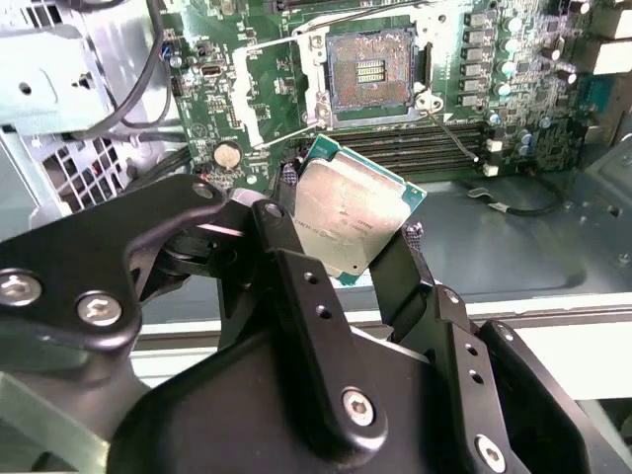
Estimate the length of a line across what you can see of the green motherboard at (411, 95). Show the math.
Real size ≈ 30.3 cm
Edge pixels: (175, 95), (607, 95)
Size in pixels = 607 − 175 = 432 px
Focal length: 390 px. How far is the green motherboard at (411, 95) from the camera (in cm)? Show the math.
Depth = focal length × real size ÷ size in pixels = 390 × 30.3 ÷ 432 = 27.4 cm
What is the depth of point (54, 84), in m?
0.201
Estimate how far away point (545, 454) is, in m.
0.088
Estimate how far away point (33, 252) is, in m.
0.066
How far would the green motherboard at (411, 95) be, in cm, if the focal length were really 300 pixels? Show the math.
Depth = focal length × real size ÷ size in pixels = 300 × 30.3 ÷ 432 = 21.0 cm
